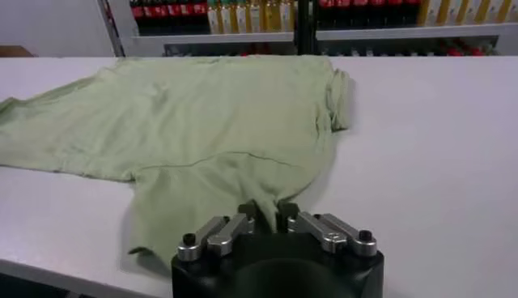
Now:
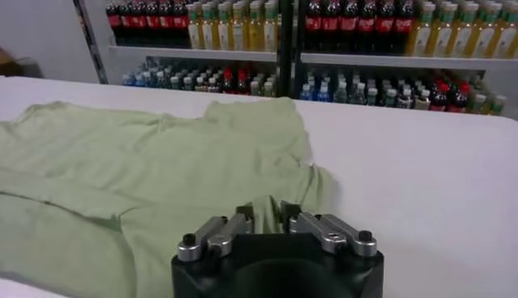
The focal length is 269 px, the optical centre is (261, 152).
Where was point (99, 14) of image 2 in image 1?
[124, 7]
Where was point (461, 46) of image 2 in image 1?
[473, 13]
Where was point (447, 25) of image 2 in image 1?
out of view
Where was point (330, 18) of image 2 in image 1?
out of view
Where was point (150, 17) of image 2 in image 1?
[171, 6]
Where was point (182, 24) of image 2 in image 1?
[202, 11]
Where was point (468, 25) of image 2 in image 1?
out of view
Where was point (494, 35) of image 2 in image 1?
out of view
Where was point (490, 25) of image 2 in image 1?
out of view
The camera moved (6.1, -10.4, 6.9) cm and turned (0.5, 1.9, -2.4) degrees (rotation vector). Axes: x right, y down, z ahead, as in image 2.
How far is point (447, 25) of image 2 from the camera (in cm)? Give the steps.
In image 1: out of view, so can't triangulate
Depth ≈ 101.9 cm
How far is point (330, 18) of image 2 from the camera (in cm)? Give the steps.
In image 1: out of view, so can't triangulate
Depth ≈ 110.2 cm
